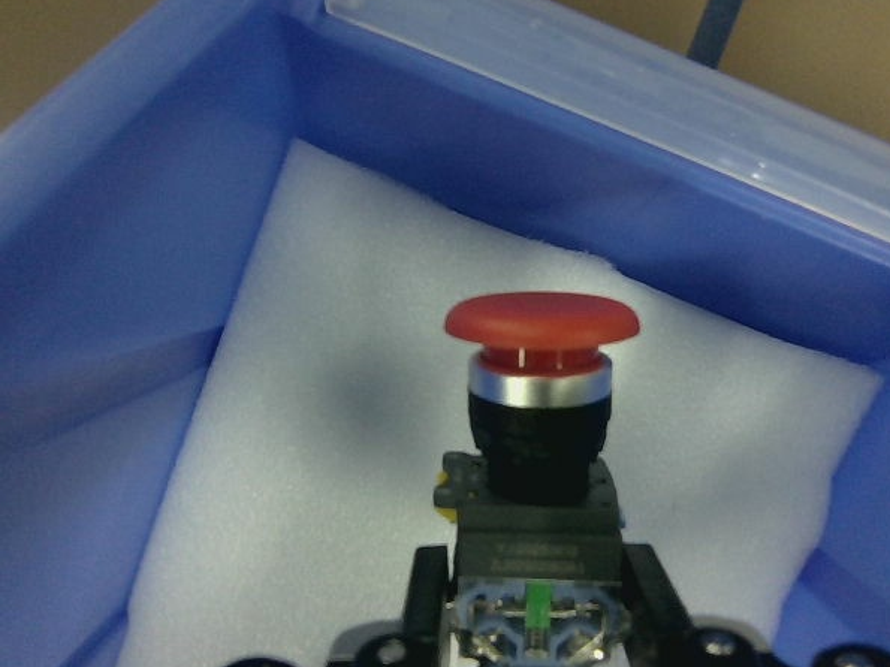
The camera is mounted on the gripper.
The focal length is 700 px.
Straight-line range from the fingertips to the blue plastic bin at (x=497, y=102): 10.8 centimeters.
